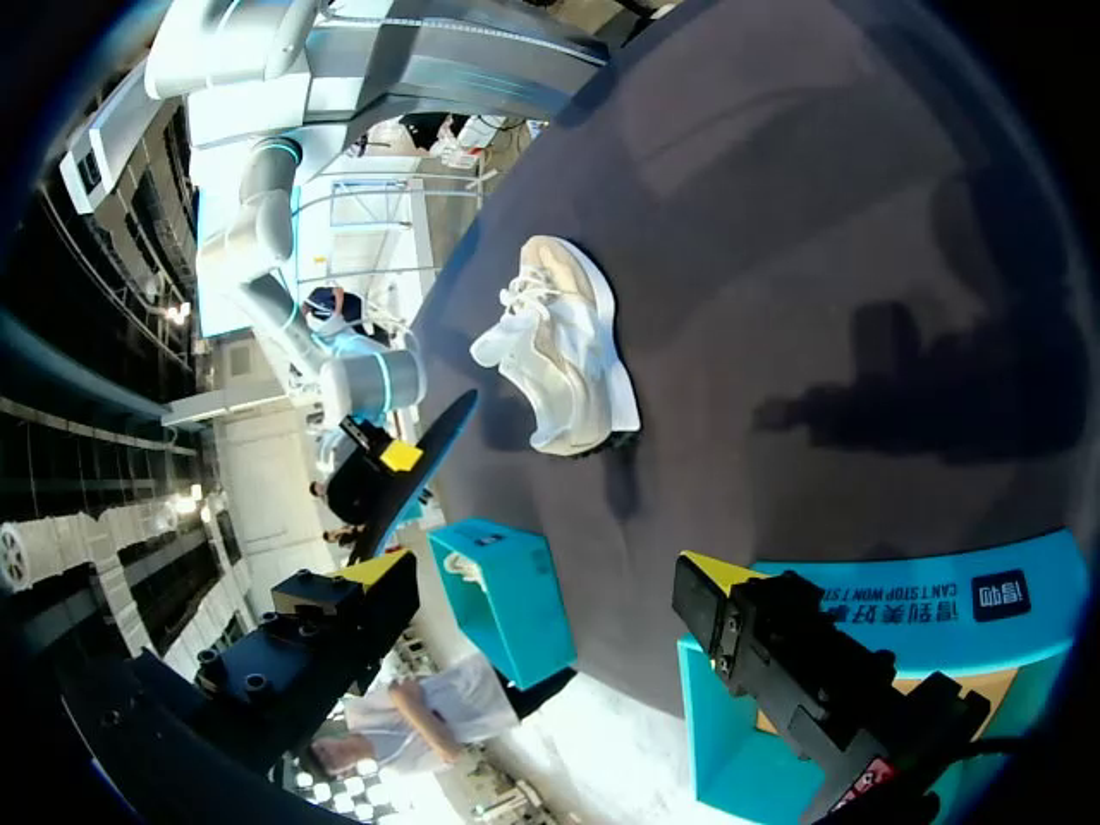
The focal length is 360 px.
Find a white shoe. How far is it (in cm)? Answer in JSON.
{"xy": [552, 342], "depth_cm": 37.5}
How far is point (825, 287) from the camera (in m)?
0.216
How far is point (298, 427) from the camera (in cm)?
592.7
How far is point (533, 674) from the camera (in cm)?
58.7
